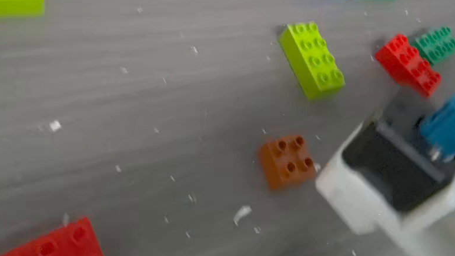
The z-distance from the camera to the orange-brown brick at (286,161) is 0.281 m.
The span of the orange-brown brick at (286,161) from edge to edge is 0.035 m.
